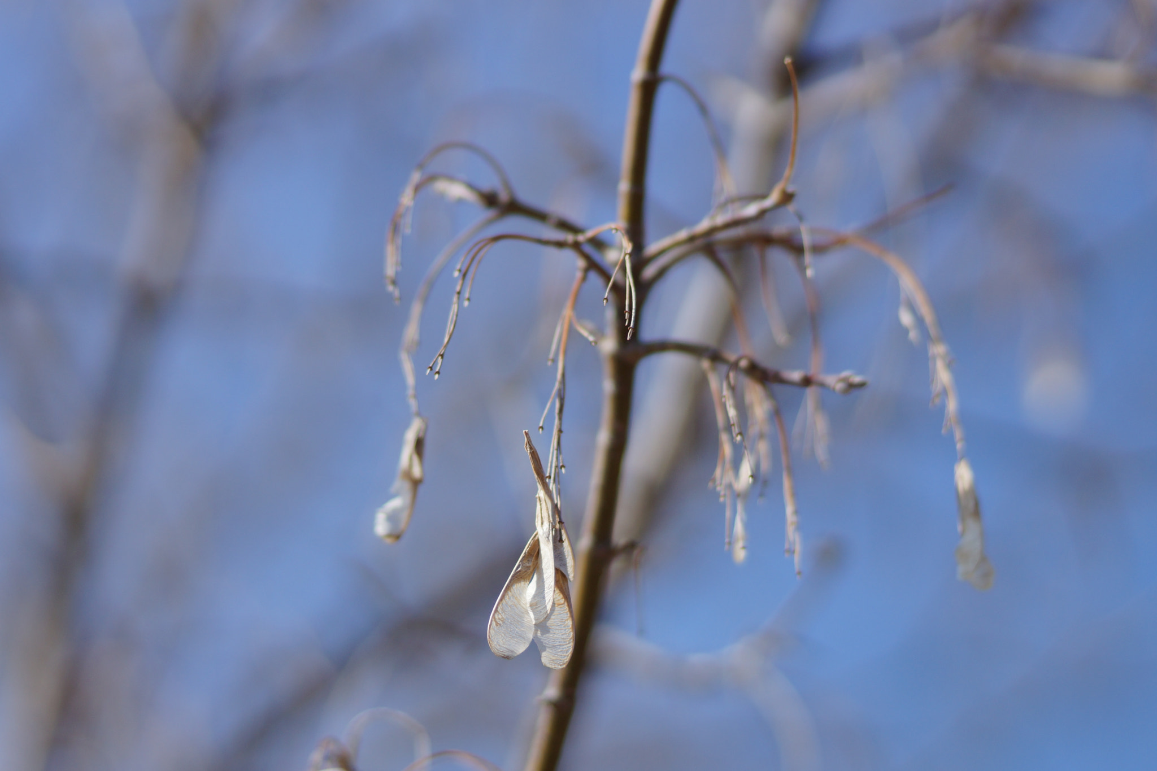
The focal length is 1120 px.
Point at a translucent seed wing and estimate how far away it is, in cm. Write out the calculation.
Position in the image: (514, 607)
Edges: (502, 657), (533, 535)
Apparent size = sqrt((533 - 502)^2 + (657 - 535)^2) = 126 px
Physical size: about 2.5 cm
Depth = focal length * physical size / apparent size = 1120 * 2.5 / 126 = 22.2 cm
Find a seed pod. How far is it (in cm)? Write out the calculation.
Position in the image: (971, 532)
Edges: (961, 458), (978, 588)
Apparent size = sqrt((978 - 961)^2 + (588 - 458)^2) = 131 px
Physical size: about 3.0 cm
Depth = focal length * physical size / apparent size = 1120 * 3.0 / 131 = 25.6 cm
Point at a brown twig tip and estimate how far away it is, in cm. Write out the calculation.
Position in the image: (786, 179)
Edges: (784, 205), (790, 57)
Apparent size = sqrt((790 - 784)^2 + (205 - 57)^2) = 148 px
Physical size: about 3.1 cm
Depth = focal length * physical size / apparent size = 1120 * 3.1 / 148 = 23.5 cm
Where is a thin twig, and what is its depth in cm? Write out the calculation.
Position in the image: (749, 365)
Edges: (633, 344), (866, 384)
Apparent size = sqrt((866 - 633)^2 + (384 - 344)^2) = 236 px
Physical size: about 5.4 cm
Depth = focal length * physical size / apparent size = 1120 * 5.4 / 236 = 25.6 cm
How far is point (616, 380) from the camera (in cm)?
26.4
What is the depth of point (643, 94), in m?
0.274
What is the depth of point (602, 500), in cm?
26.6
